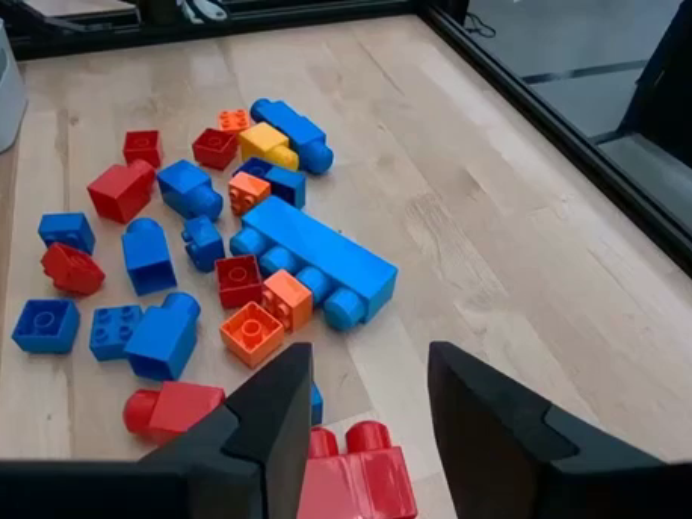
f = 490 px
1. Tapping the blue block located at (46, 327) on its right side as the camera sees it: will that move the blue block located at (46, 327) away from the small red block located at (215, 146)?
yes
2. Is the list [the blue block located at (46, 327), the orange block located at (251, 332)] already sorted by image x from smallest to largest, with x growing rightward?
yes
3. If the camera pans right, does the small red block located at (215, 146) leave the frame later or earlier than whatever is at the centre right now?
earlier
